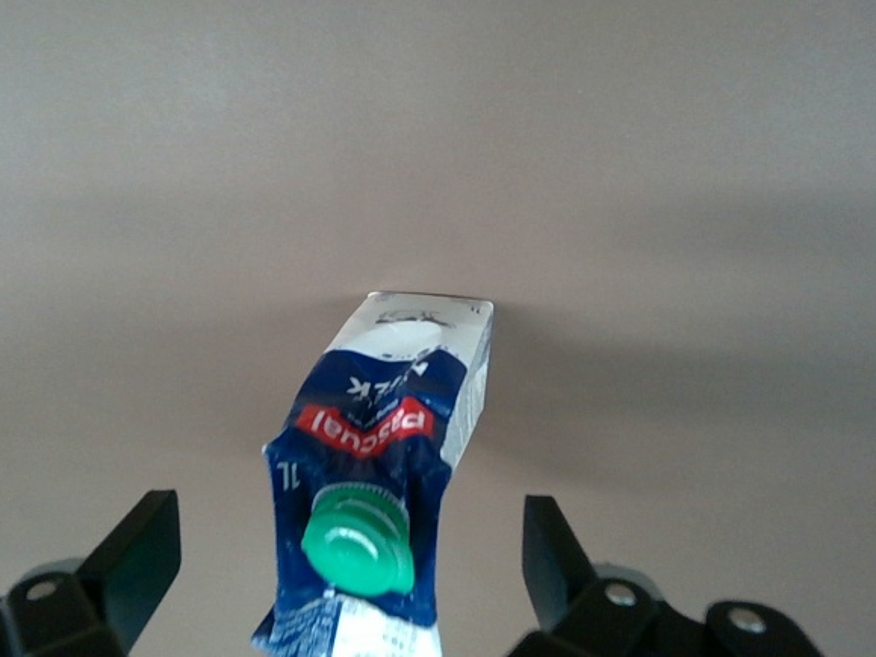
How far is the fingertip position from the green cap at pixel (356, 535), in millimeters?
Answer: 7 mm
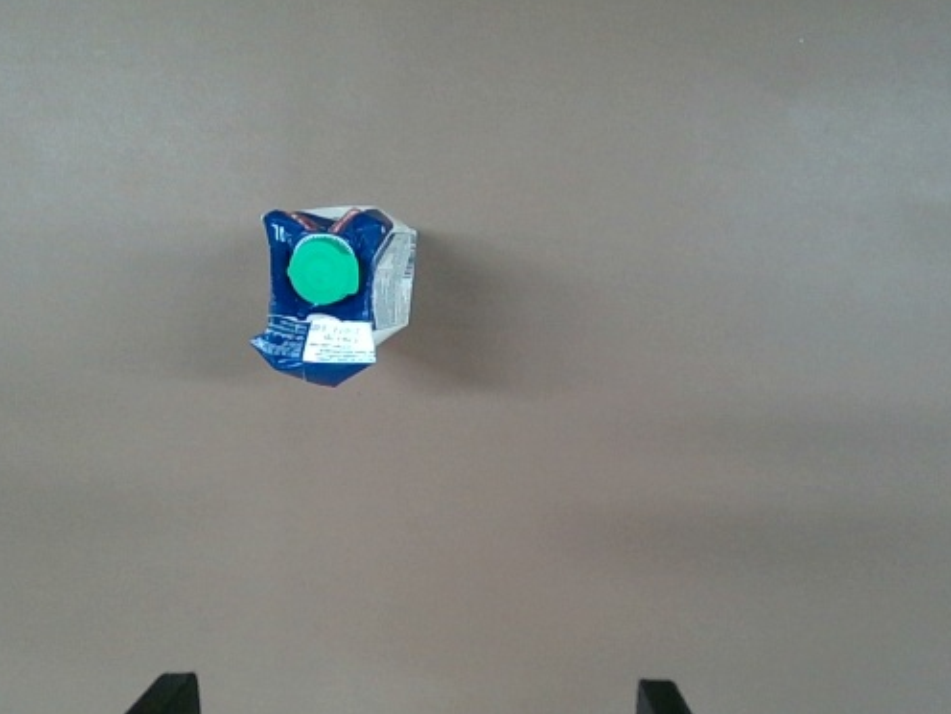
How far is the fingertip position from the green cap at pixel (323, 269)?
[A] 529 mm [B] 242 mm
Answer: [B] 242 mm
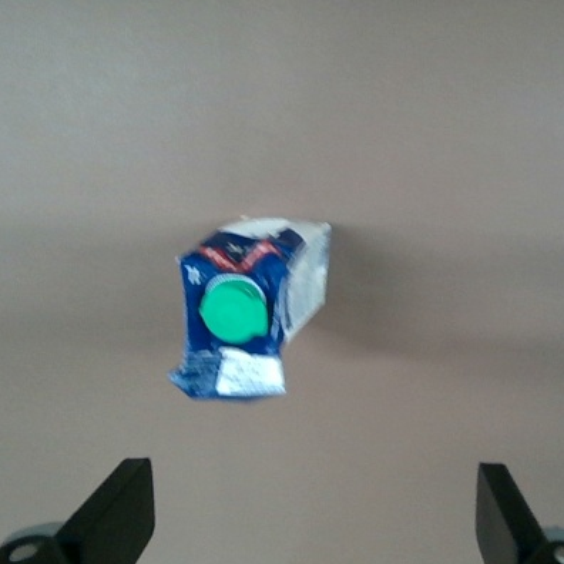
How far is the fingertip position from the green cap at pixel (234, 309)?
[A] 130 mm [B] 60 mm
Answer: [A] 130 mm
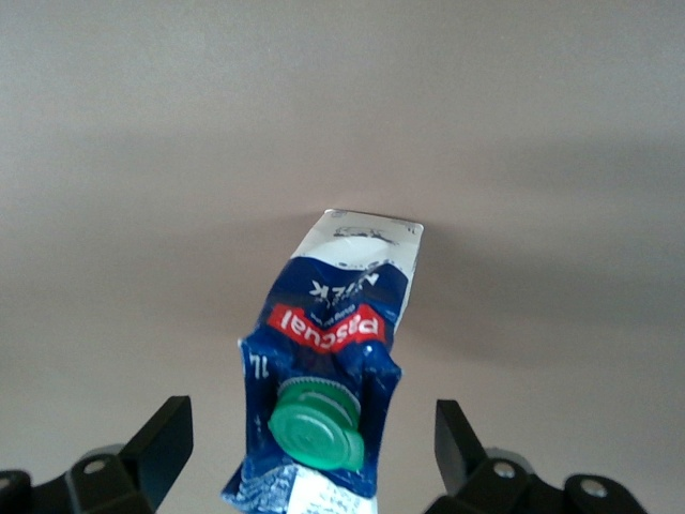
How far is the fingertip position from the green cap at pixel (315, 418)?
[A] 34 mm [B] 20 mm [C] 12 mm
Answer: [A] 34 mm
